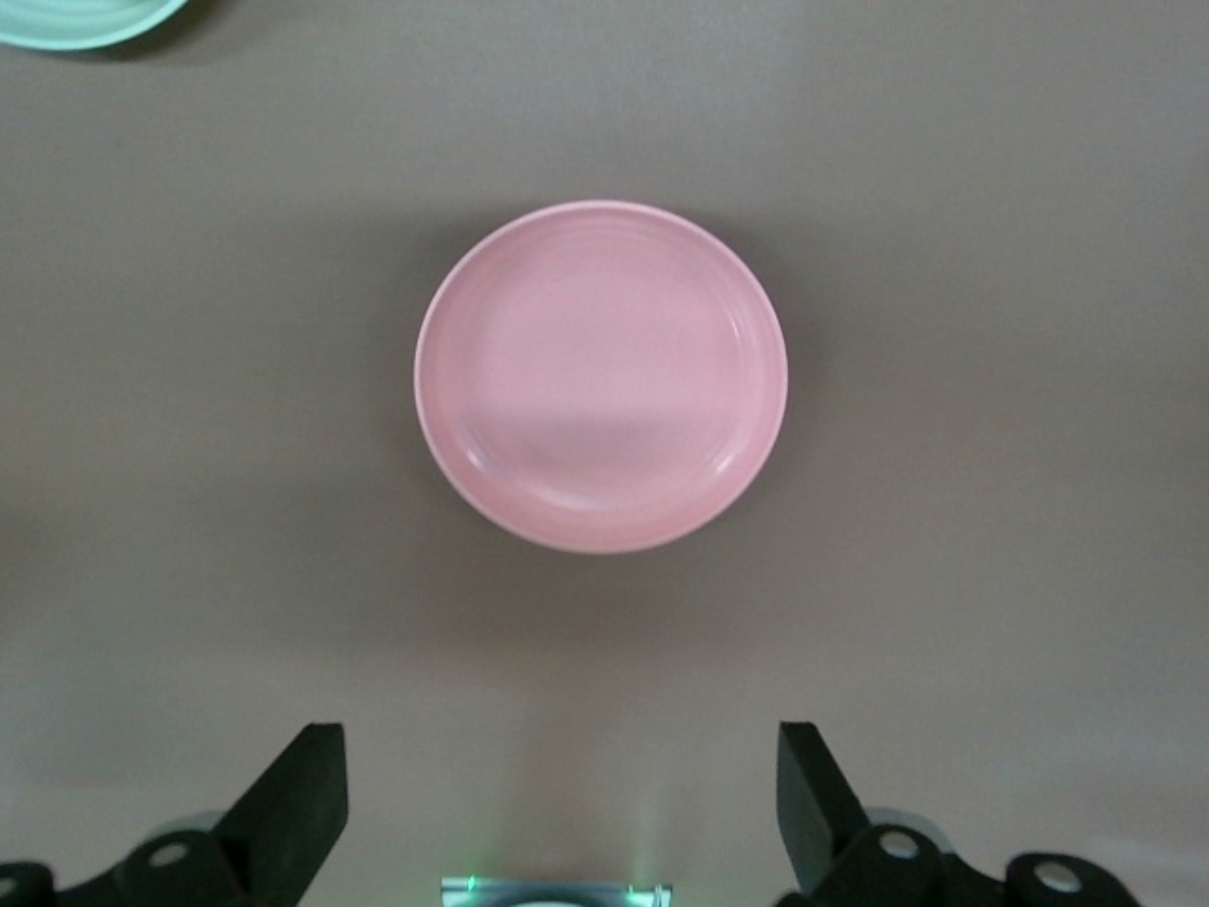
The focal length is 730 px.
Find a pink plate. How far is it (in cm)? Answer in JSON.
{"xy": [601, 378], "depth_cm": 41.1}
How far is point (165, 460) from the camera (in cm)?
42.8
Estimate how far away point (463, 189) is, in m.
0.37
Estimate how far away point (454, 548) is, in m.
0.46
